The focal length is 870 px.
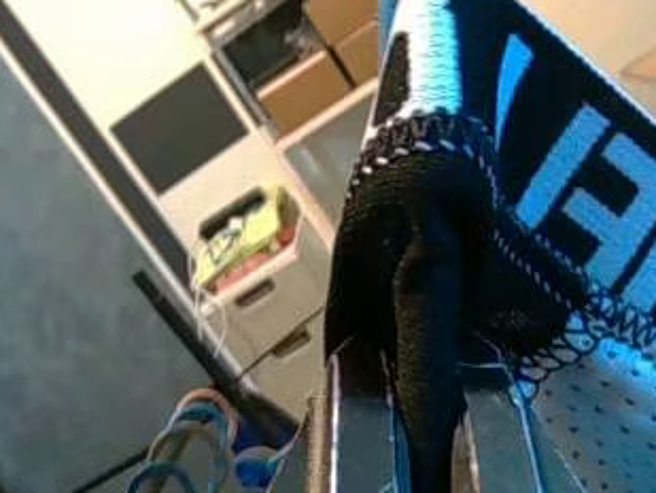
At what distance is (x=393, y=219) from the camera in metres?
0.088

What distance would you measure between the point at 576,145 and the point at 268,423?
0.765 metres

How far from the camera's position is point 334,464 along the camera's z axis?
0.077 meters

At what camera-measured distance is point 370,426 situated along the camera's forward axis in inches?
3.21

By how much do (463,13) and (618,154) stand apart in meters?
0.044

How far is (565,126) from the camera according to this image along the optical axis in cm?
13.9

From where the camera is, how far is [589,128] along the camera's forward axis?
143mm

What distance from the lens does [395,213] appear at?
88mm

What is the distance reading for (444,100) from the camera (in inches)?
3.73

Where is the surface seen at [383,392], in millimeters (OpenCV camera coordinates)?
(5, 14, 86)

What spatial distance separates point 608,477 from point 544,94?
0.192ft

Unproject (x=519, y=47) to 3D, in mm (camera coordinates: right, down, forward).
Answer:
(29, -31, 132)

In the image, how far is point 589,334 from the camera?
4.98 inches

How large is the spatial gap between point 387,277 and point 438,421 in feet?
0.055

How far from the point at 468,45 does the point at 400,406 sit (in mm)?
54

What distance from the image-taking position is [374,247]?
3.56 inches

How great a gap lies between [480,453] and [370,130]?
38 mm

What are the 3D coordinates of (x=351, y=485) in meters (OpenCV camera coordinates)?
(0.002, 0.021, 0.075)
